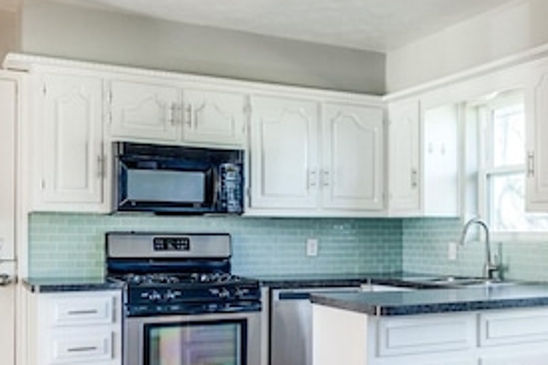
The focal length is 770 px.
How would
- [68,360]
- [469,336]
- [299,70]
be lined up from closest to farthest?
1. [469,336]
2. [68,360]
3. [299,70]

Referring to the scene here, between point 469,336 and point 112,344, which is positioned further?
point 112,344

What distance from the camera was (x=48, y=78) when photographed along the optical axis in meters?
4.51

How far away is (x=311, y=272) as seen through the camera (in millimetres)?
5325

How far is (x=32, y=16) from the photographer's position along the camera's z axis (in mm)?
4563

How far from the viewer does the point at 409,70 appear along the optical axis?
17.0ft

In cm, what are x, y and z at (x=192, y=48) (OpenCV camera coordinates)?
(-48, -81, 493)

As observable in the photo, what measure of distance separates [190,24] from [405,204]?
5.72 ft

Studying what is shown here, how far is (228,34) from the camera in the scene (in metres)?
5.03

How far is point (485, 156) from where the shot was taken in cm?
480

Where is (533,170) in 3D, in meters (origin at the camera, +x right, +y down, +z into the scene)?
(1.32, -0.07, 3.80)

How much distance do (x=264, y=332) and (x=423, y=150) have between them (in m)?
1.51

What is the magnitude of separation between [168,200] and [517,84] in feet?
6.84

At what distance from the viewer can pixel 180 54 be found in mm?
4897

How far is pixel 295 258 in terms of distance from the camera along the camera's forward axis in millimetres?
5289

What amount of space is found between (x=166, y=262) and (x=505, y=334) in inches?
94.2

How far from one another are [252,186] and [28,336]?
1.53 meters

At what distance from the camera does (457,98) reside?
14.7ft

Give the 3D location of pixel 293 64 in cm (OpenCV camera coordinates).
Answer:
(15, -77, 522)

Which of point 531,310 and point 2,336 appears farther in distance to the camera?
point 2,336

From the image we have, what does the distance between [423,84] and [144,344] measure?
227cm

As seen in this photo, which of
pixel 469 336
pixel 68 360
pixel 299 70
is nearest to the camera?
pixel 469 336

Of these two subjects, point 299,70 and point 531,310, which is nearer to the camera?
point 531,310
